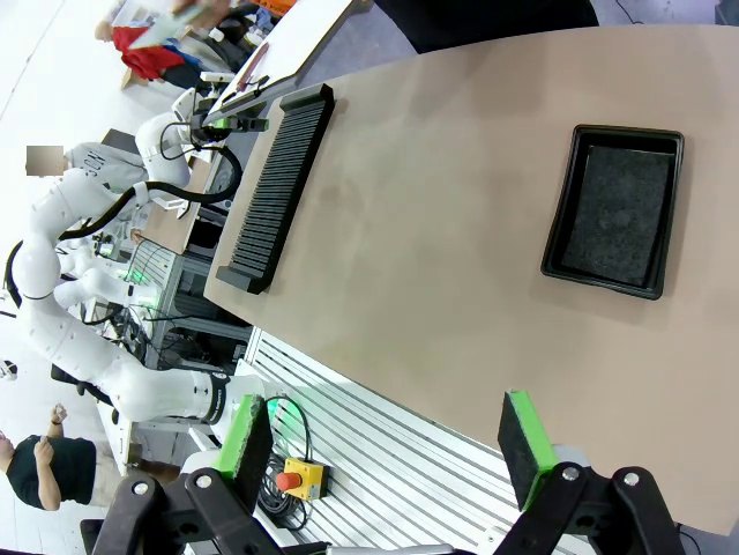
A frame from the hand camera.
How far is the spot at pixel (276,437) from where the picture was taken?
94.9 cm.
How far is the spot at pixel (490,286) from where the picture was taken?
50.0 cm.
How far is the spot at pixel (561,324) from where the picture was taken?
42.4 cm.
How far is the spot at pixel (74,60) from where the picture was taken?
321.0 cm.
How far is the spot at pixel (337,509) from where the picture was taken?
76.6 cm.
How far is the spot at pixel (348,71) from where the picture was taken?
260.2 cm.
